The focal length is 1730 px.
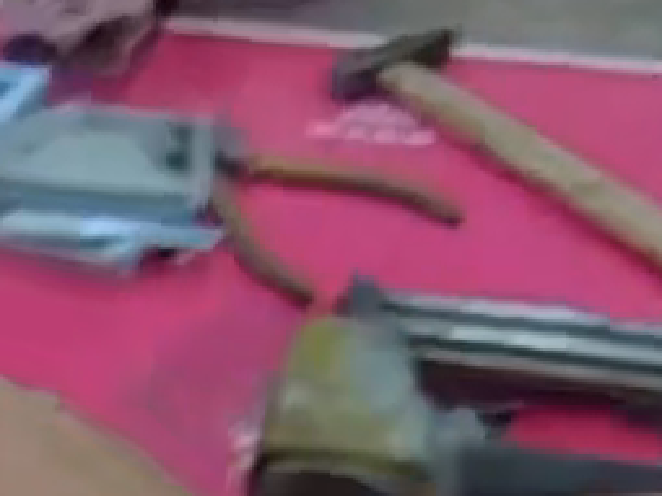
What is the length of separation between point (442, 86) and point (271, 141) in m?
0.095

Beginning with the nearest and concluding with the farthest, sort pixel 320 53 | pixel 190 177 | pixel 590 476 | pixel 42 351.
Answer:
pixel 590 476 < pixel 42 351 < pixel 190 177 < pixel 320 53

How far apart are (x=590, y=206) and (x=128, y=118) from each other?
23.0 cm

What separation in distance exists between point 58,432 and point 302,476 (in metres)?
0.087

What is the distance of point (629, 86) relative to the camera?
0.938 meters

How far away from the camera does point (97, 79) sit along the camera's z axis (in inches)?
35.40

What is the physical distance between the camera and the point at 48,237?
2.557 ft

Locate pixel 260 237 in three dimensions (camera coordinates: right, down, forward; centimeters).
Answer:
(-3.2, -0.5, 78.9)

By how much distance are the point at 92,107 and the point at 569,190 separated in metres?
0.239

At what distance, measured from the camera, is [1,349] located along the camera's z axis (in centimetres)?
73.1

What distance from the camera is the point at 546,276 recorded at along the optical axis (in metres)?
0.768

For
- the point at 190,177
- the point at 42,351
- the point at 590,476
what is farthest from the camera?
the point at 190,177

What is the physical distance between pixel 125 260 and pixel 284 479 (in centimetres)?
22.0

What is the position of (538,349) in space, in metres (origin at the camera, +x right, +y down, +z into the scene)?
(0.077, 0.038, 0.665)

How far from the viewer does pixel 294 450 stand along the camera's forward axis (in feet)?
1.837

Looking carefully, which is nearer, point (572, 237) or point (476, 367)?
point (476, 367)

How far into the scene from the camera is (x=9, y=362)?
28.69 inches

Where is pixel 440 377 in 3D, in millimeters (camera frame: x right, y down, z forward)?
(39, 48, 647)

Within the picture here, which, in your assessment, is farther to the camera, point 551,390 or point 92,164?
point 92,164

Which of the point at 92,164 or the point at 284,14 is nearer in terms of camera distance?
the point at 92,164

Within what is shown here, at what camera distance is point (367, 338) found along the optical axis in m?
0.638

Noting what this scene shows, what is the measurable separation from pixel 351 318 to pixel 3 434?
0.184 metres

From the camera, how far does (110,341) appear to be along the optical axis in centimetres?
73.0
